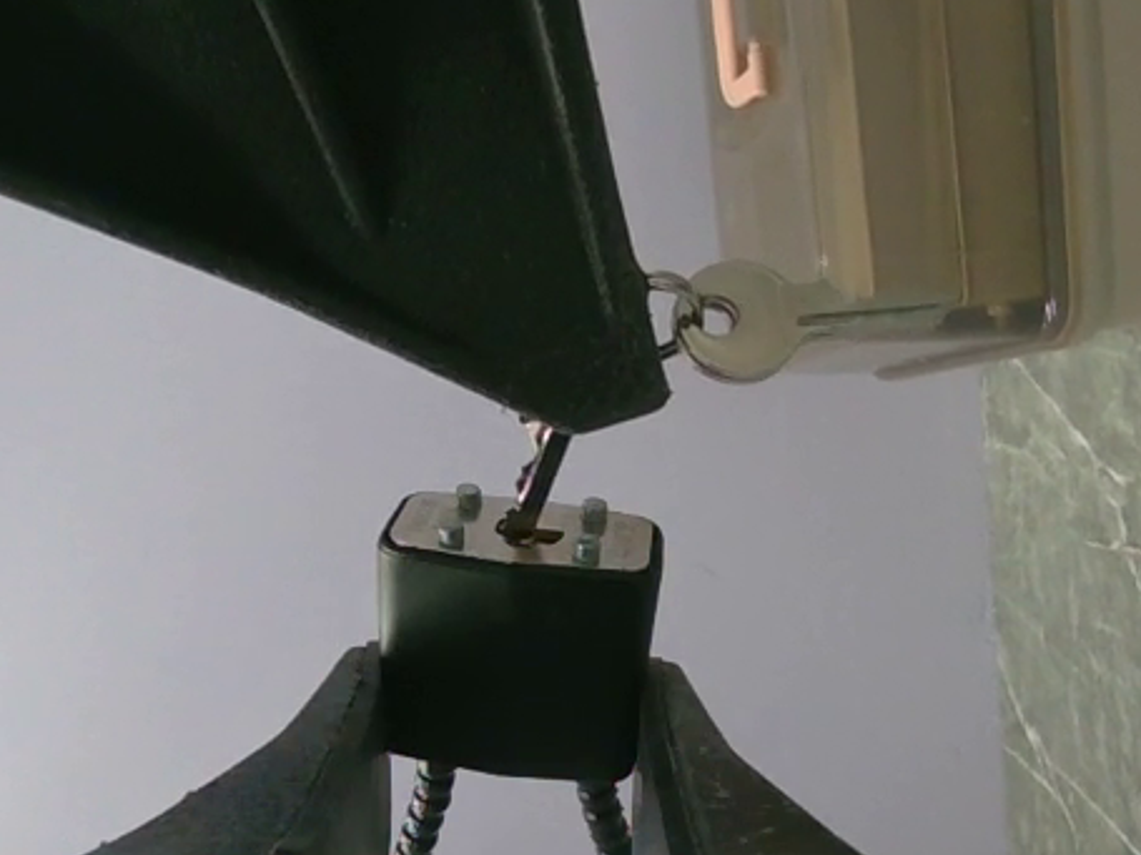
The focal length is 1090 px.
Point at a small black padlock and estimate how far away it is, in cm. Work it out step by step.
Pixel: (515, 623)
Endpoints: (383, 620), (647, 649)
Size in pixels = √((647 - 383)² + (649 - 620)²) = 266 px
Physical size ≈ 3.1 cm
Depth = focal length · physical size / size in pixels = 1090 · 3.1 / 266 = 12.7 cm
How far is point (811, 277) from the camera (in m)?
0.523
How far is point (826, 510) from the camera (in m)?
0.784
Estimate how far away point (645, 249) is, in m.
0.741
